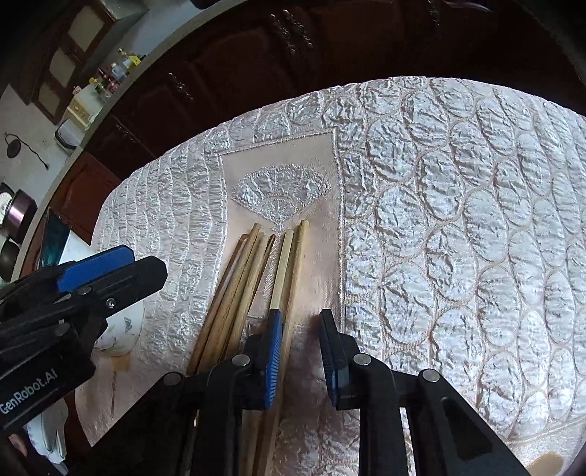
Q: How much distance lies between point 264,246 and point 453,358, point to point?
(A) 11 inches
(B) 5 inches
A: (B) 5 inches
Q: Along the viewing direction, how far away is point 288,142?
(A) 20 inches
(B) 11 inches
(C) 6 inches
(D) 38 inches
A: (C) 6 inches
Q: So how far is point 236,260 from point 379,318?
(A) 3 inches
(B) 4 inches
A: (B) 4 inches
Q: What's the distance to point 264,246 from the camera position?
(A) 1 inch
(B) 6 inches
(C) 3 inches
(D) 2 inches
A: (B) 6 inches
